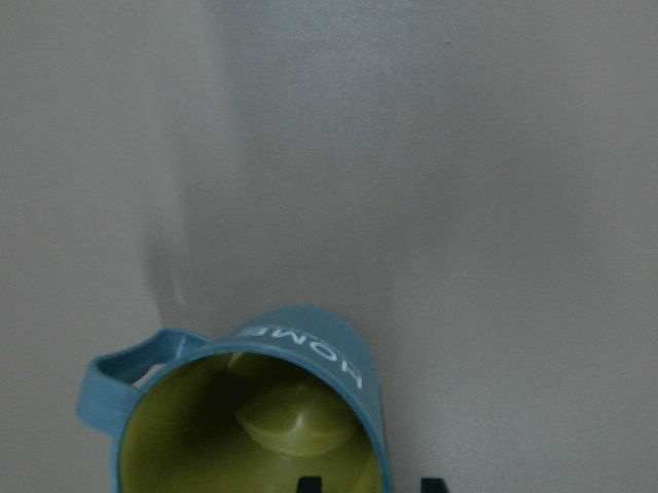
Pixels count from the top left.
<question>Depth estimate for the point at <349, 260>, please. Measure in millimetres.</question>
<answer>The estimated depth of the point at <349, 260> from the camera is 232 mm.</answer>
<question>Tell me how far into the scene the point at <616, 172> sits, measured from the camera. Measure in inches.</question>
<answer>The range from the camera to the point at <616, 172> is 8.6 in.</answer>
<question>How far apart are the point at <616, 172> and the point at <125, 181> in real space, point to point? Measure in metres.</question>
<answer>The distance of the point at <616, 172> from the point at <125, 181> is about 0.236 m.</answer>
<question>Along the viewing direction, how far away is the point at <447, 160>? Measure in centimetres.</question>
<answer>The z-distance from the camera to the point at <447, 160> is 22.6 cm.</answer>
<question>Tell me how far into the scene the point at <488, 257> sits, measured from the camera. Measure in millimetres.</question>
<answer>The point at <488, 257> sits 226 mm from the camera.</answer>
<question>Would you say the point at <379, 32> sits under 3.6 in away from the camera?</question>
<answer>nope</answer>
